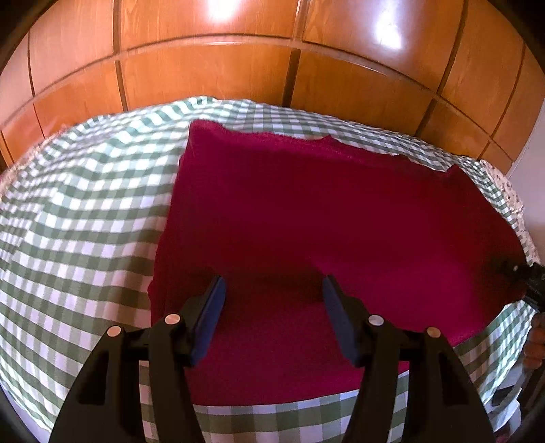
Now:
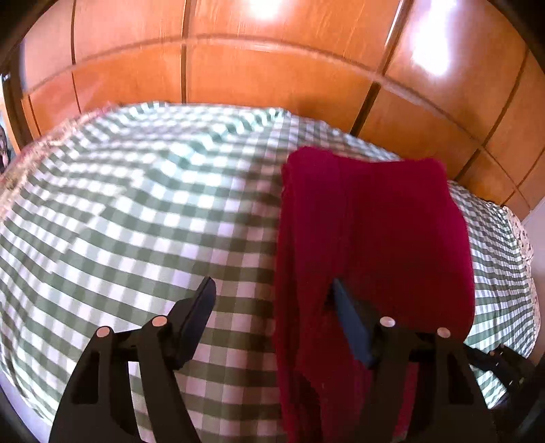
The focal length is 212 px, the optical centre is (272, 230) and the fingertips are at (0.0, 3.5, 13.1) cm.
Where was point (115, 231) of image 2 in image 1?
[52, 220]
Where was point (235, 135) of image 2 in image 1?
[151, 126]
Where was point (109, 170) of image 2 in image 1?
[55, 177]
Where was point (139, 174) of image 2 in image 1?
[72, 173]
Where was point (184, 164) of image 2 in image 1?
[104, 159]
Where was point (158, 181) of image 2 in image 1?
[83, 176]
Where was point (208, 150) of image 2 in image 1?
[126, 144]
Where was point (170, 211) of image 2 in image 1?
[90, 198]
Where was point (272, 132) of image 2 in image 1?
[187, 116]
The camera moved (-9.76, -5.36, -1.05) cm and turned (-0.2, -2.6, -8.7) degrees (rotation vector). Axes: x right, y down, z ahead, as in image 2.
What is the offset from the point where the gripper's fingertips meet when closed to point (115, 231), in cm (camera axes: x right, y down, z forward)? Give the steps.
In image 1: (52, 220)
Lens distortion: too large to triangulate
Estimated depth ≈ 17.0 cm
Right of the camera ≈ -15.7 cm
Down from the camera ≈ 0.0 cm
Offset = (right, down, depth) - fingertips = (-15.7, 0.0, 17.0) - (0.0, 3.5, 13.1) = (-15.7, -3.5, 3.9) cm
Between the fingers? no
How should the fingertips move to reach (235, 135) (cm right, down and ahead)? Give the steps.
In image 1: (151, 126)
Lens distortion: too large to triangulate
Estimated depth ≈ 28.6 cm
Right of the camera ≈ -5.4 cm
Down from the camera ≈ -14.1 cm
Offset = (right, down, depth) - fingertips = (-5.4, -14.1, 28.6) - (0.0, 3.5, 13.1) = (-5.4, -17.6, 15.5) cm
Between the fingers? no
